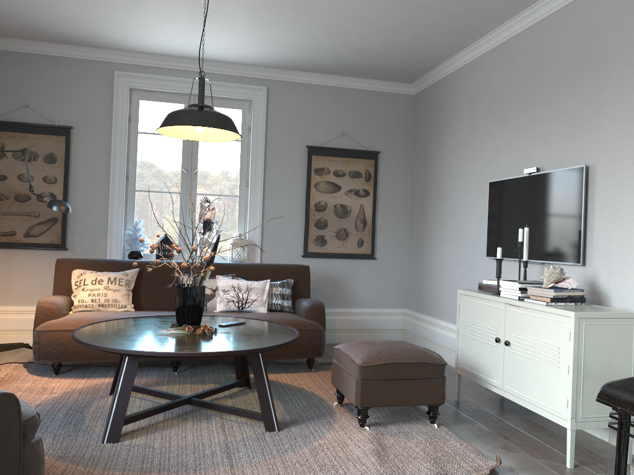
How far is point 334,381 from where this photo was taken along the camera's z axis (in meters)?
3.42

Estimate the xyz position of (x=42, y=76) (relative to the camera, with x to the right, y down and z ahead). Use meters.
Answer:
(-2.50, -1.44, 5.00)

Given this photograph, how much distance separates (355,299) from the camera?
573 centimetres

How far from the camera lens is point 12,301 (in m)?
4.94

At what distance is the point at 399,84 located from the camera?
19.0 ft

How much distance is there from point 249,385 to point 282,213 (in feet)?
7.14

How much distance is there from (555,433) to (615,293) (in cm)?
87

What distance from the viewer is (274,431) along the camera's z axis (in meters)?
2.97

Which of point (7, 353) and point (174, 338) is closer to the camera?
point (174, 338)

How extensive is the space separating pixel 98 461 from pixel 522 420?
2413 mm

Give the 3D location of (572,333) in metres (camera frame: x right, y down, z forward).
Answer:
(1.24, 0.48, 2.66)

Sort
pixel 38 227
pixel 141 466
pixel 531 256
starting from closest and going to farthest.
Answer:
pixel 141 466, pixel 531 256, pixel 38 227

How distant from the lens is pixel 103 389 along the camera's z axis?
11.9 feet

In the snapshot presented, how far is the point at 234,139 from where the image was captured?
344 centimetres

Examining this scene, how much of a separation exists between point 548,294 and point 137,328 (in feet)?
7.74

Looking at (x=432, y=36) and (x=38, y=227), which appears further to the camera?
(x=38, y=227)

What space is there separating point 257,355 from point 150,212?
2723 mm

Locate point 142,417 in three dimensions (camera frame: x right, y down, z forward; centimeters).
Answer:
(-93, 98, 292)

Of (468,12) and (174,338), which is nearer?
(174,338)

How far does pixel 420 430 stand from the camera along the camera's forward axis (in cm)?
307

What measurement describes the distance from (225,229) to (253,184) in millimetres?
522

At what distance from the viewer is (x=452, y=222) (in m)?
4.96

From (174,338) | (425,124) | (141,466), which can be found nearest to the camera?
(141,466)
